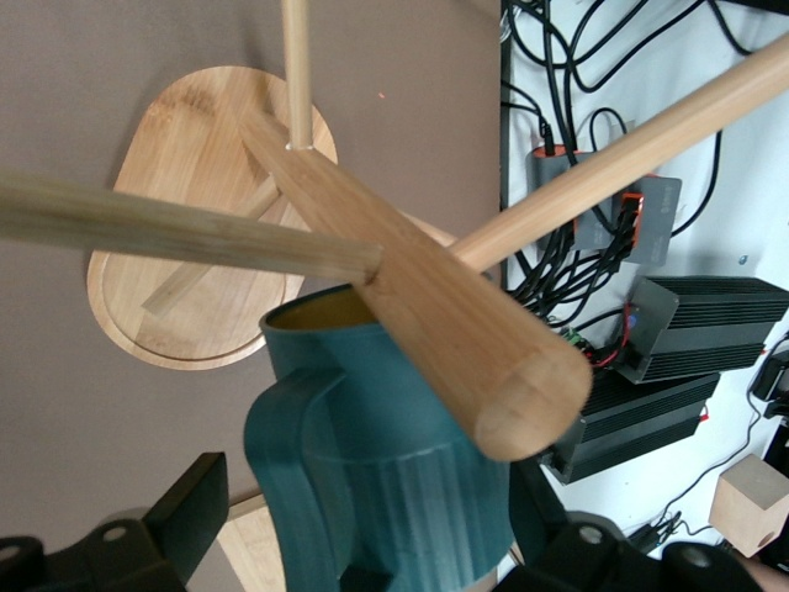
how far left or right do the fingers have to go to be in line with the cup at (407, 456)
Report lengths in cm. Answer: right: 1.3 cm
